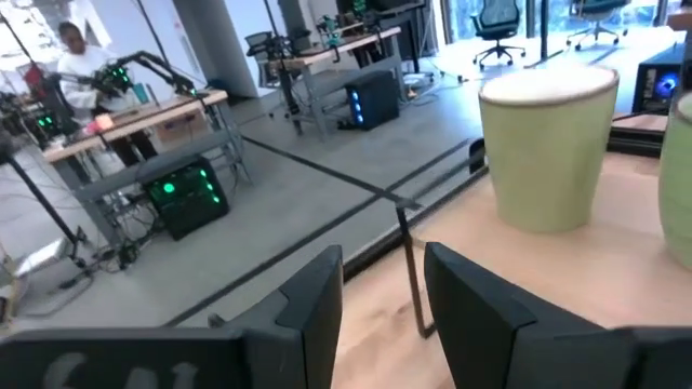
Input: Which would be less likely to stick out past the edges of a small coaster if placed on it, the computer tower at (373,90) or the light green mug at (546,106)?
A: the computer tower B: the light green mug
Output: B
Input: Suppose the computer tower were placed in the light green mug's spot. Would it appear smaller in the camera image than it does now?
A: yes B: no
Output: B
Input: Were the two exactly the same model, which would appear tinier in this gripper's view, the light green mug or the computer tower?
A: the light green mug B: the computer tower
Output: B
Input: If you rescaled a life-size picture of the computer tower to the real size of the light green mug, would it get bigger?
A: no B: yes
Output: A
